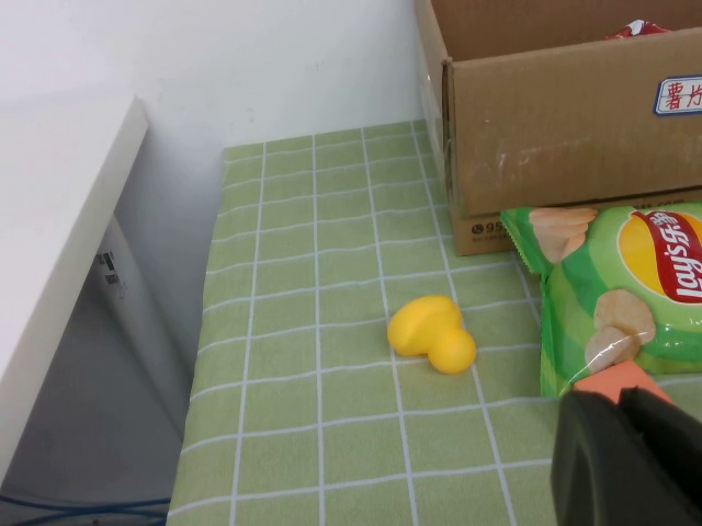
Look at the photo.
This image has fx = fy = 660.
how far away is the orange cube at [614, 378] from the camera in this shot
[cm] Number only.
36.2

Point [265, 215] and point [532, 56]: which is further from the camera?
point [265, 215]

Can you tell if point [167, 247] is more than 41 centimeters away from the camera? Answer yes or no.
yes

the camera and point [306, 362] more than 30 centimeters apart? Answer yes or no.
yes

